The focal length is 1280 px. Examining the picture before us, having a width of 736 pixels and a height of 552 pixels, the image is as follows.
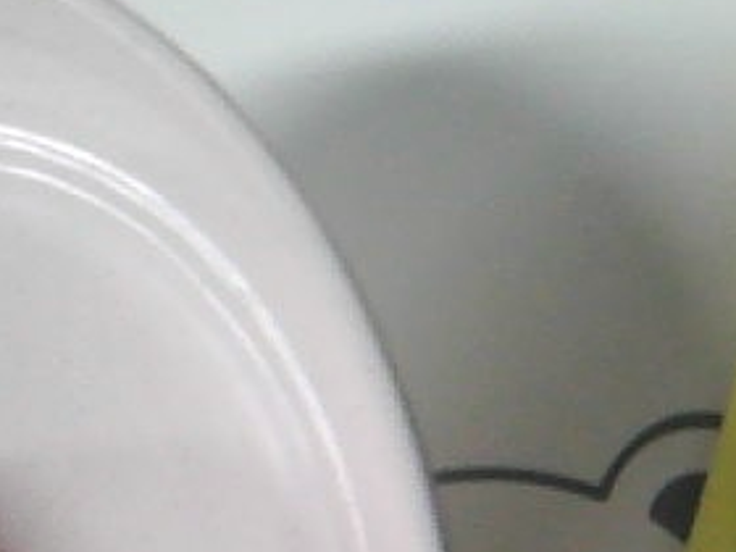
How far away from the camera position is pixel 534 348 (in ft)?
0.692

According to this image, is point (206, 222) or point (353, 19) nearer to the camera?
point (206, 222)

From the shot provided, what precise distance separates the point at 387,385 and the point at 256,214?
25 mm

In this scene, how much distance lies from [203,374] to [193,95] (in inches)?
1.27

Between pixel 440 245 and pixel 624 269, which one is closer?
pixel 624 269

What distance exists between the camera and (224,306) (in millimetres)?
143

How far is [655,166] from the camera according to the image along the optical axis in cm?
21.2

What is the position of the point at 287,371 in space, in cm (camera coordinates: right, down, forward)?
(-0.8, 1.0, 13.7)

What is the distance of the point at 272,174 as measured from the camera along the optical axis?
12.9 centimetres

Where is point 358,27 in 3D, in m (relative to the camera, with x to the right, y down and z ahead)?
(-0.002, -0.049, 0.260)

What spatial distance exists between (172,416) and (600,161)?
10.1 cm

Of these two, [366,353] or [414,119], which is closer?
[366,353]

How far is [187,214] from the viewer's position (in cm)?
14.3

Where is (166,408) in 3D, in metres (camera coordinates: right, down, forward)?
(-0.023, 0.015, 0.147)

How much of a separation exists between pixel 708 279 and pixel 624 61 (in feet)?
0.152

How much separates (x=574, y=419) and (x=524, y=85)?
0.065 m

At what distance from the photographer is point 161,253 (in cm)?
14.8

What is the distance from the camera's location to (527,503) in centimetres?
20.1

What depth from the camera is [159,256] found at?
14.8 cm

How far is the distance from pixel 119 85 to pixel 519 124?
0.104 meters

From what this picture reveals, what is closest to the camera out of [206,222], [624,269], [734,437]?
[206,222]

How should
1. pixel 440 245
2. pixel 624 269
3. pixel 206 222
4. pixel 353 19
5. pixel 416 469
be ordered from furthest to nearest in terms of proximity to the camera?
1. pixel 353 19
2. pixel 440 245
3. pixel 624 269
4. pixel 206 222
5. pixel 416 469

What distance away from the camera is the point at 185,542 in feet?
0.472
